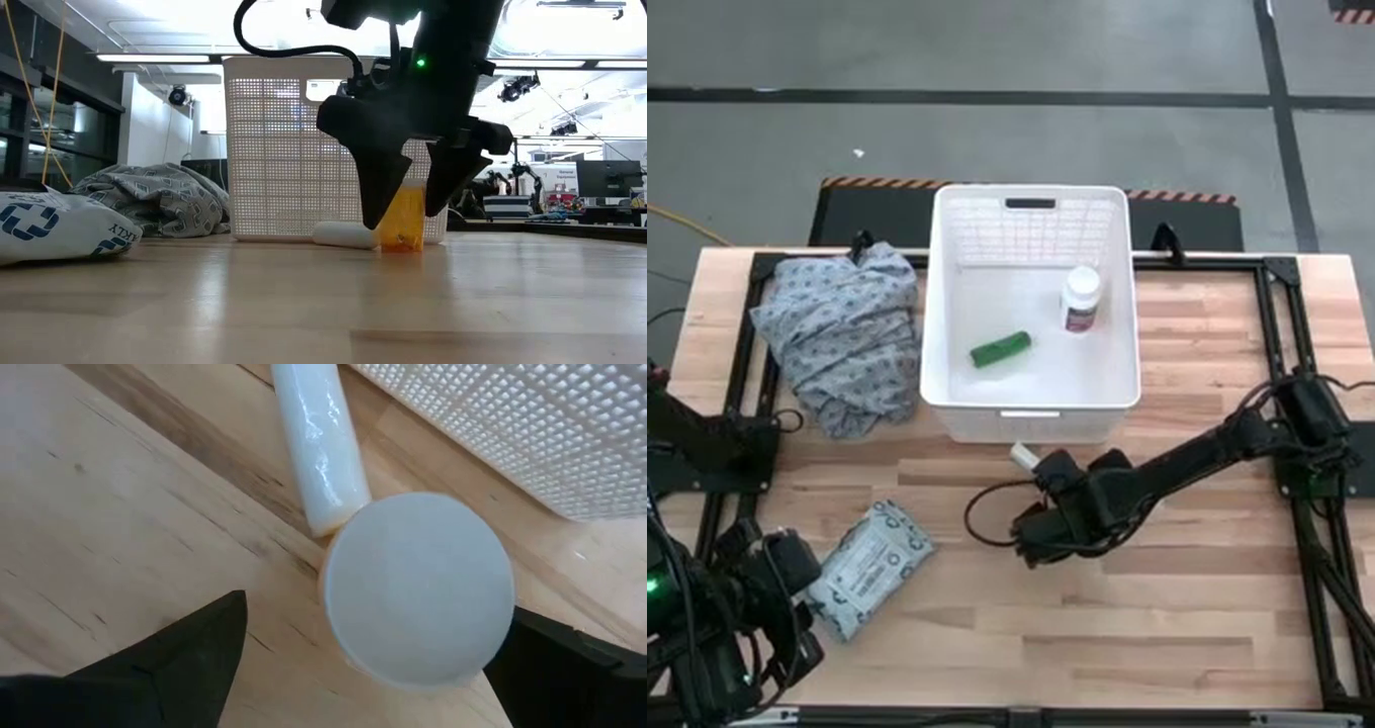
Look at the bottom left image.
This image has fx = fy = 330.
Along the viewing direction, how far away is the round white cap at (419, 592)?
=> Approx. 0.074 m.
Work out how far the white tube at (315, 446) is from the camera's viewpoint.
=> Approx. 0.122 m.
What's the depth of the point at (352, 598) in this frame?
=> Approx. 0.073 m.
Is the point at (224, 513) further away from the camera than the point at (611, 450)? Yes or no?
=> Yes.
